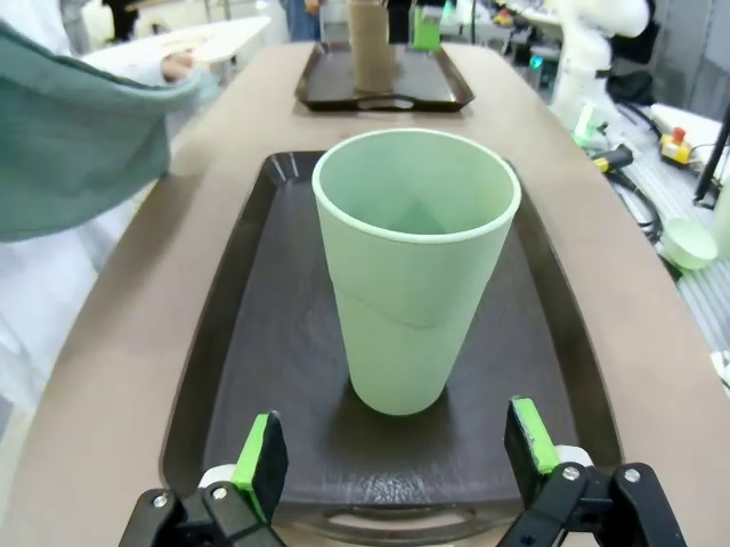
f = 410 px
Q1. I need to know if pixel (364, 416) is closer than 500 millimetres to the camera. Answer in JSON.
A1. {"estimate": true}

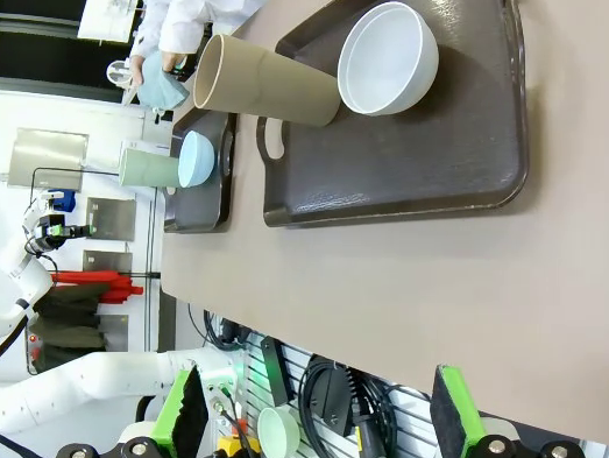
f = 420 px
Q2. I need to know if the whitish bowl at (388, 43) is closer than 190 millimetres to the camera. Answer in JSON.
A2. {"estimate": false}

